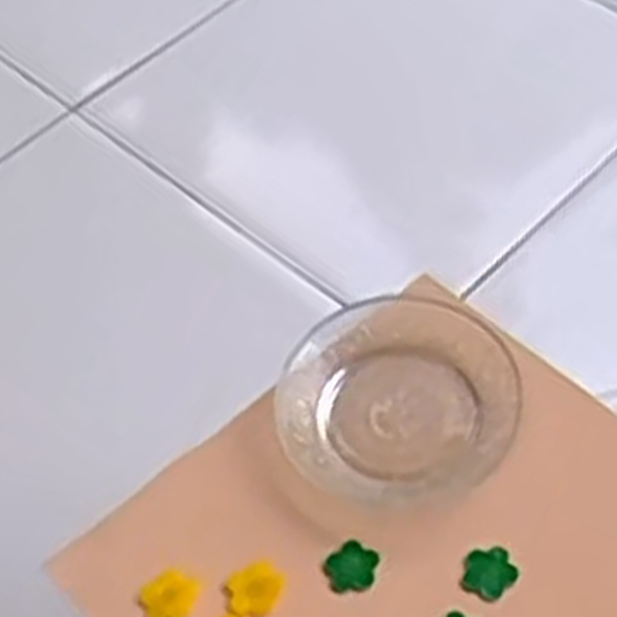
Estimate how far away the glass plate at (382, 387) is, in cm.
63.6
